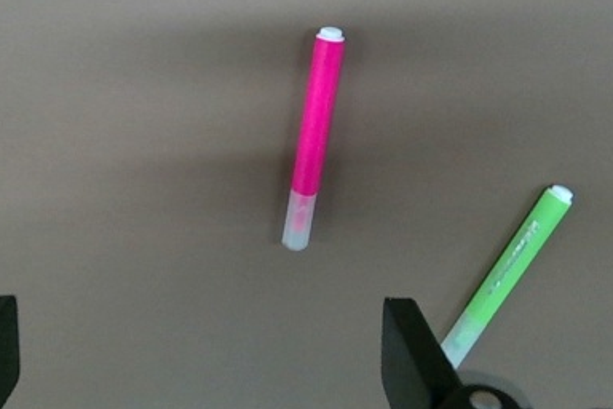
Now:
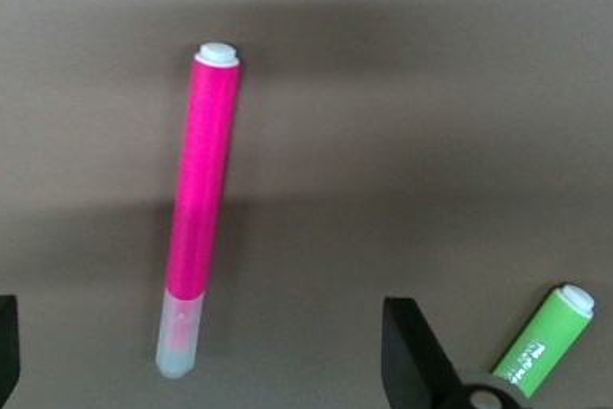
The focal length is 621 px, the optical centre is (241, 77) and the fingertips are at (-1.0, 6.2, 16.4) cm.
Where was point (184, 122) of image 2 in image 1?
[306, 81]
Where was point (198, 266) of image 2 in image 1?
[315, 172]
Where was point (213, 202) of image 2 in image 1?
[325, 131]
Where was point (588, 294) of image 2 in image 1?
[569, 190]
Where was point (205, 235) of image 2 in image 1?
[320, 152]
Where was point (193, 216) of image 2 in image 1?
[314, 140]
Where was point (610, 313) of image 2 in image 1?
[586, 202]
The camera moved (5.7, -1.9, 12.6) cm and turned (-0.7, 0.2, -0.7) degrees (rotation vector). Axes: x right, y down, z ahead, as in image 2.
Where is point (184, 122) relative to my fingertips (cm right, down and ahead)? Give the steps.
Match in image 1: (306, 81)
Lens distortion: small
With the camera's turn undone = (306, 81) rotated by (0.7, -0.2, 0.7) degrees = (304, 74)
Shift in x = 304 - 184 = 120 px
Pixels from centre = 304 - 241 = 63 px
Depth = (focal length * move right - pixels from centre * move ahead) / shift = (621 * 5.7 - 63 * 12.6) / 120 = (3539.7 - 793.8) / 120 = 2745.9 / 120 = 22.9 cm
Right of the camera = (x - centre x) * depth / focal length = (184 - 241) * 22.9 / 621 = -2.1 cm
Down from the camera = (y - centre y) * depth / focal length = (122 - 77) * 22.9 / 621 = 1.7 cm
Offset = (right, down, depth) - fingertips = (-2.1, 1.7, 22.9) - (-1.0, 6.2, 16.4) = (-1.1, -4.5, 6.5) cm
Is that point where the fingertips would close? no
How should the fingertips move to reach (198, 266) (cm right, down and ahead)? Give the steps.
Match in image 1: (315, 172)
Lens distortion: small
With the camera's turn undone = (315, 172) rotated by (0.7, -0.2, 0.7) degrees = (312, 165)
Shift in x = 312 - 198 = 114 px
Pixels from centre = 312 - 241 = 71 px
Depth = (focal length * move right - pixels from centre * move ahead) / shift = (621 * 5.7 - 71 * 12.6) / 114 = (3539.7 - 894.6) / 114 = 2645.1 / 114 = 23.2 cm
Right of the camera = (x - centre x) * depth / focal length = (198 - 241) * 23.2 / 621 = -1.6 cm
Down from the camera = (y - centre y) * depth / focal length = (266 - 77) * 23.2 / 621 = 7.1 cm
Offset = (right, down, depth) - fingertips = (-1.6, 7.1, 23.2) - (-1.0, 6.2, 16.4) = (-0.6, 0.9, 6.8) cm
Is that point where the fingertips would close? no
